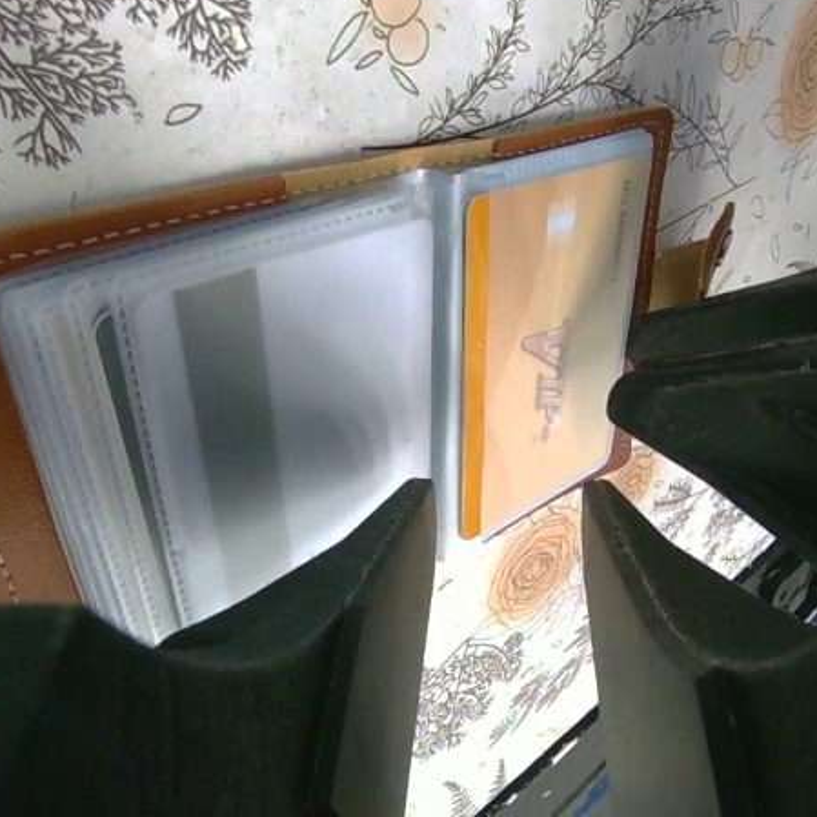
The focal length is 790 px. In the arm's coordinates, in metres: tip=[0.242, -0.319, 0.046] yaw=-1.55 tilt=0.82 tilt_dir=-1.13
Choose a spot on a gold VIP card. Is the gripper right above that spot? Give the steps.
Gold VIP card: at (546, 337)
Going straight down, the gripper lands at: (427, 431)
Offset right in the picture: about 0.033 m
Offset up in the picture: about 0.010 m
Picture right, in the arm's axes = (cos(yaw), sin(yaw)) = (cos(-1.55), sin(-1.55)) = (0.021, -1.000)
Picture up, in the arm's axes = (-sin(yaw), cos(yaw)) = (1.000, 0.021)
Move = offset right * picture right + offset up * picture up = 0.033 * (0.021, -1.000) + 0.010 * (1.000, 0.021) = (0.011, -0.033) m
New position = tip + move = (0.242, -0.319) + (0.011, -0.033) = (0.253, -0.352) m
Distance to move = sqrt(0.011^2 + (-0.033)^2) = 0.035 m
Lined up (within 0.02 m)? 0.035 >= 0.02, so no
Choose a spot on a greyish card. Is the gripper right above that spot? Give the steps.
Greyish card: at (275, 399)
Going straight down, the gripper lands at: (427, 431)
Offset right in the picture: about -0.033 m
Offset up in the picture: about 0.024 m
Picture right, in the arm's axes = (cos(yaw), sin(yaw)) = (cos(-1.55), sin(-1.55)) = (0.021, -1.000)
Picture up, in the arm's axes = (-sin(yaw), cos(yaw)) = (1.000, 0.021)
Move = offset right * picture right + offset up * picture up = -0.033 * (0.021, -1.000) + 0.024 * (1.000, 0.021) = (0.023, 0.034) m
New position = tip + move = (0.242, -0.319) + (0.023, 0.034) = (0.265, -0.285) m
Distance to move = sqrt(0.023^2 + 0.034^2) = 0.041 m
Lined up (within 0.02 m)? 0.041 >= 0.02, so no
